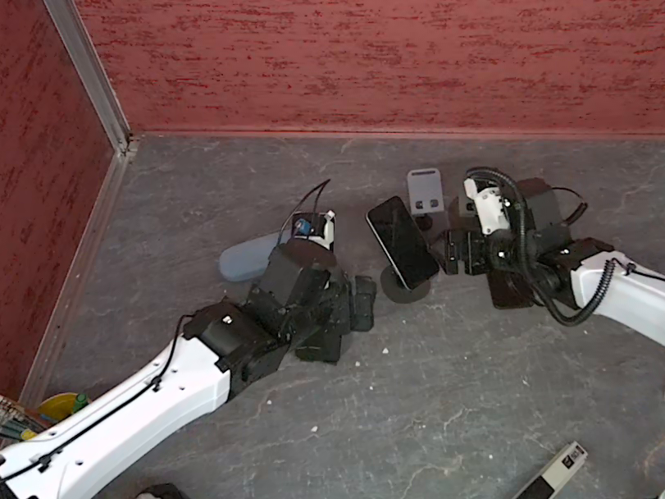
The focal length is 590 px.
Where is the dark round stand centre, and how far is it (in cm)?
(395, 288), 98.0 cm
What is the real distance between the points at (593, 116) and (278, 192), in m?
0.66
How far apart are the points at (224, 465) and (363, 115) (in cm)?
69.7
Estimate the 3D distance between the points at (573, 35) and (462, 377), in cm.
62.9
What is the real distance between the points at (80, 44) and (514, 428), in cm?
97.4
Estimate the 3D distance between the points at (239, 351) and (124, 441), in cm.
12.2
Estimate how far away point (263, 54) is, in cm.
110.7
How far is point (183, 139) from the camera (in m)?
1.23
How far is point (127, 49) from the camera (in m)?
1.10
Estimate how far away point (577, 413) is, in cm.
88.1
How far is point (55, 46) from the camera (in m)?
1.03
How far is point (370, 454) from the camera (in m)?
0.84
